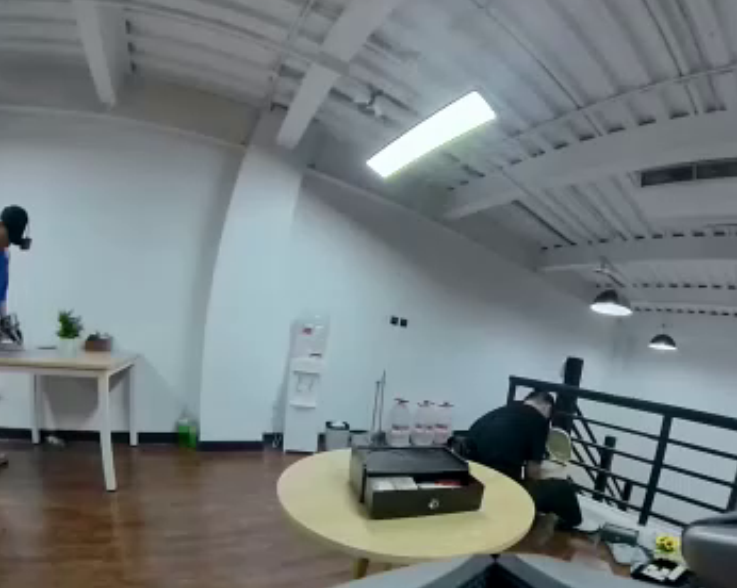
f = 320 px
Of the point at (367, 535) and the point at (650, 309), the one nearer the lens is the point at (367, 535).
Of the point at (490, 241) and the point at (454, 148), the one nearer the lens is the point at (454, 148).
Of the point at (486, 280) and the point at (286, 448), the one nearer the lens is the point at (286, 448).
The distance between the lens and the point at (691, 437) is 3.04 m.
